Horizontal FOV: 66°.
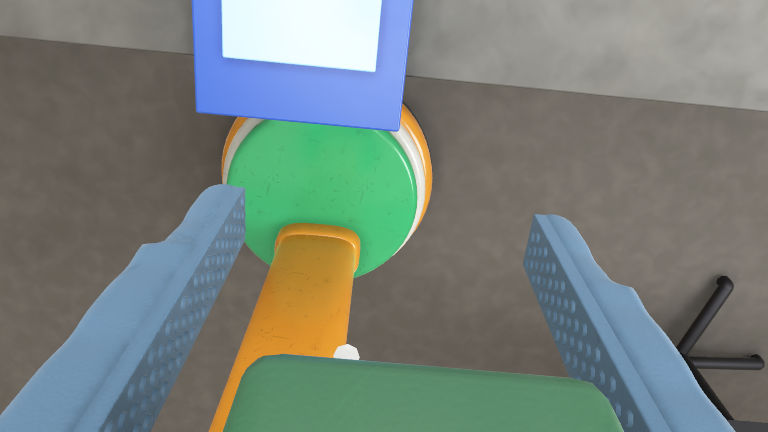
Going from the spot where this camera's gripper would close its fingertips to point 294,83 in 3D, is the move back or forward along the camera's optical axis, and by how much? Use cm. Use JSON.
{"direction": "forward", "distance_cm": 22.3}

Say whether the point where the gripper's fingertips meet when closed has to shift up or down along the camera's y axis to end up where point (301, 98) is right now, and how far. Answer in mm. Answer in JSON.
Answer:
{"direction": "up", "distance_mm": 82}

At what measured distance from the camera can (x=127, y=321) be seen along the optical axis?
0.335 feet

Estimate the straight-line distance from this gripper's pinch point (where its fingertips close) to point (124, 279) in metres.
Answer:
0.075

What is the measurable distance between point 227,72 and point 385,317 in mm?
1089

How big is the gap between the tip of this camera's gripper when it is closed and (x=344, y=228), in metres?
0.925

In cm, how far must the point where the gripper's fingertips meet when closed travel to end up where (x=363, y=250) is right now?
94.8

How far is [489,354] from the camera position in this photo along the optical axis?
1.461 meters

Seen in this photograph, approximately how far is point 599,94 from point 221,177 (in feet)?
3.210

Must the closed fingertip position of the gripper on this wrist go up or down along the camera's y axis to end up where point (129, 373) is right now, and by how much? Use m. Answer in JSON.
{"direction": "down", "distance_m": 0.022}

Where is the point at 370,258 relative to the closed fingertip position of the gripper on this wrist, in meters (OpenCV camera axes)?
(-0.027, 0.078, 0.952)

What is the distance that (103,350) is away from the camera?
95 mm

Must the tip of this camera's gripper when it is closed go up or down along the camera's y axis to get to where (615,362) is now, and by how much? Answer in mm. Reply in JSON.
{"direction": "down", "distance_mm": 24}

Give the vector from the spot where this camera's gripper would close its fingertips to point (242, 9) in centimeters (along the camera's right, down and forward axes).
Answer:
(-9.0, -13.3, 19.9)

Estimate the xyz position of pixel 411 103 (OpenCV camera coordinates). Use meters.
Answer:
(0.056, -0.230, 1.197)

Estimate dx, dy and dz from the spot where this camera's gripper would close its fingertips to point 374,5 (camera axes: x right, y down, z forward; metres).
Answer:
(-0.007, -0.135, 0.198)

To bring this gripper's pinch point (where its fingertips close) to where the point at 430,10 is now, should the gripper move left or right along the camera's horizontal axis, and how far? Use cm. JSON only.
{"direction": "right", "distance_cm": 3.1}

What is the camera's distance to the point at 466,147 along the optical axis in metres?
1.236

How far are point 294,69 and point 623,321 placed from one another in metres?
0.313

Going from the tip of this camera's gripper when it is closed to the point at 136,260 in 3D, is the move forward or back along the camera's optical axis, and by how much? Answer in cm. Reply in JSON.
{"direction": "back", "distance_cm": 4.7}
